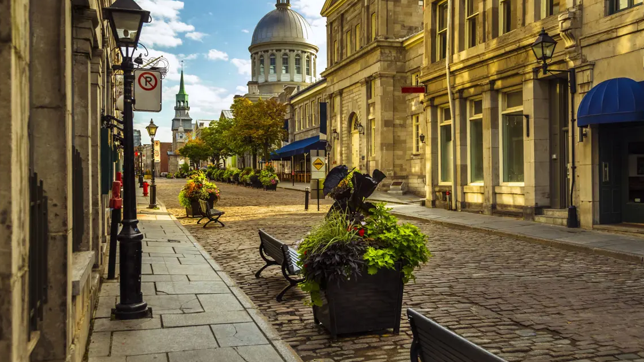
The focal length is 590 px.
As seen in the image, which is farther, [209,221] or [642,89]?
[209,221]

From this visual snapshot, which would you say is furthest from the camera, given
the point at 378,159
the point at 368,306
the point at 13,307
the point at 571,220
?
the point at 378,159

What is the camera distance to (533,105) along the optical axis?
16335mm

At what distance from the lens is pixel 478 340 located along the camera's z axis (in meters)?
5.70

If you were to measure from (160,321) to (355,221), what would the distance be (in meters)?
2.30

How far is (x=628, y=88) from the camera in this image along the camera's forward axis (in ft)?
40.9

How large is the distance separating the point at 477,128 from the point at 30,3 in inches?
694

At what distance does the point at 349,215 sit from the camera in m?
6.19

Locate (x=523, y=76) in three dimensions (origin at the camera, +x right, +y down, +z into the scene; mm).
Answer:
(5770, -2999, 16667)

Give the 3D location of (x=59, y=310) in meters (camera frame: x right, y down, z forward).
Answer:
(-1.82, 0.90, 4.10)

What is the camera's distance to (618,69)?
1314 centimetres

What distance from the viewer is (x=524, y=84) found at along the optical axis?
1672 centimetres

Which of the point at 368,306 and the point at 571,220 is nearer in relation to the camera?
the point at 368,306

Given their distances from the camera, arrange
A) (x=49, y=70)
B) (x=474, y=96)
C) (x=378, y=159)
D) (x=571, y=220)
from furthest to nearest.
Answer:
1. (x=378, y=159)
2. (x=474, y=96)
3. (x=571, y=220)
4. (x=49, y=70)

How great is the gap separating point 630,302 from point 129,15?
6789 millimetres

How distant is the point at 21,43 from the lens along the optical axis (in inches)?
108

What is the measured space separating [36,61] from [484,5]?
17.3 m

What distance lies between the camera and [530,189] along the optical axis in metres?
16.6

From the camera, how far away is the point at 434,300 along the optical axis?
7.39 metres

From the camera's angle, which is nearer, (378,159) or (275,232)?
(275,232)

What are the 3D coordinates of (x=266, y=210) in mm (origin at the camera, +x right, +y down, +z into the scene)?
(-2168, 1150, 22801)

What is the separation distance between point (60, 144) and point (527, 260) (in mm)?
8694

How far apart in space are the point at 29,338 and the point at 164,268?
6.02 metres
